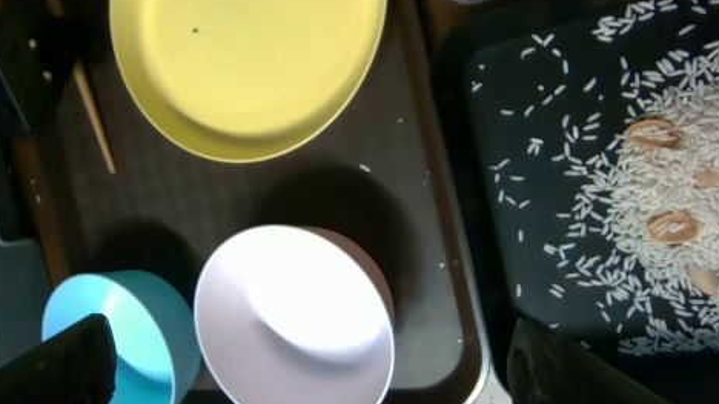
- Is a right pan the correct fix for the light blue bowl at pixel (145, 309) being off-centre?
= no
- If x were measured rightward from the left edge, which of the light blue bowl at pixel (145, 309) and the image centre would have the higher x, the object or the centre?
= the centre
